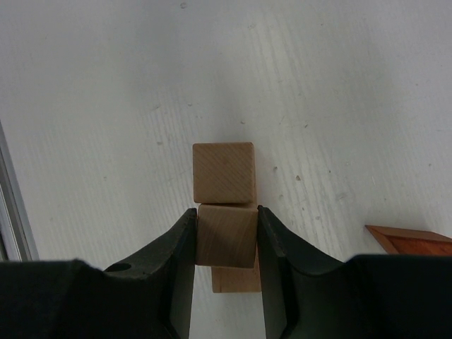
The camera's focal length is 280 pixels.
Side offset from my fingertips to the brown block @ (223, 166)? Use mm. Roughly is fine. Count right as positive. -3
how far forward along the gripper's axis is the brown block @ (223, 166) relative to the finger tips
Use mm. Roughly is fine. 13
